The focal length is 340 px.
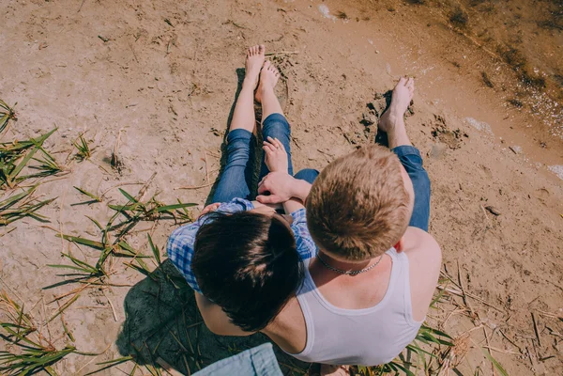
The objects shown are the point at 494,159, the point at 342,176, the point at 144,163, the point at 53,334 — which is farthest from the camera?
the point at 494,159

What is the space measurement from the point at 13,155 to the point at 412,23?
12.9 feet

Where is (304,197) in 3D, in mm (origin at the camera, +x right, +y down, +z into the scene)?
(161, 69, 2377)

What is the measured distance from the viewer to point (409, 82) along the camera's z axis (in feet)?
10.5

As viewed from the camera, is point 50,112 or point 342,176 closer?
point 342,176

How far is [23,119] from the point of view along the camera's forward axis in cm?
266

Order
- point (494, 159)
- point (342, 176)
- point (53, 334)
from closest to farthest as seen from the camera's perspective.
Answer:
point (342, 176) → point (53, 334) → point (494, 159)

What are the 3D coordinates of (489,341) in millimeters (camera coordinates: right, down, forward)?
(1521, 1123, 2488)

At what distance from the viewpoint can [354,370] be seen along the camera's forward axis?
2.32 m

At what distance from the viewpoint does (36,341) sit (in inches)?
86.6

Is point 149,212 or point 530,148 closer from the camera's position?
point 149,212

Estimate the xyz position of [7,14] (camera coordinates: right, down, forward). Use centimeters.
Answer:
(-237, -150, 294)

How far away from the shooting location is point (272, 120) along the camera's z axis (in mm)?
2752

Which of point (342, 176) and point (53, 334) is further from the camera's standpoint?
point (53, 334)

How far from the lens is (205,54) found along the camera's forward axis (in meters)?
3.07

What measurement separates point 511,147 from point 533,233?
94cm

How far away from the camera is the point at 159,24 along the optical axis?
3076mm

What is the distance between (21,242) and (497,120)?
429 cm

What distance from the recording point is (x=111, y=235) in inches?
97.2

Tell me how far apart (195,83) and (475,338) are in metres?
3.01

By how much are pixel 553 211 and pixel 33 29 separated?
481cm

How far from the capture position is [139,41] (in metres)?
3.00

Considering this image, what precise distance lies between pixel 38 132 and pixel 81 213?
0.77 m
